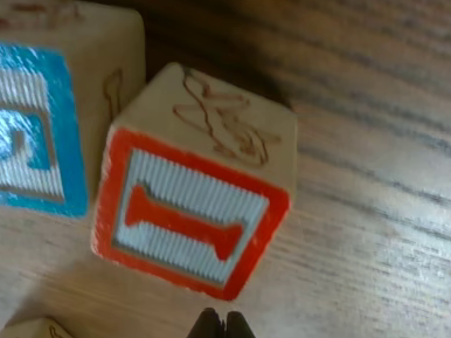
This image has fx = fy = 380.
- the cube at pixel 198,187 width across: 2.9 centimeters
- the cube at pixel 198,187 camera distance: 5.9 centimeters
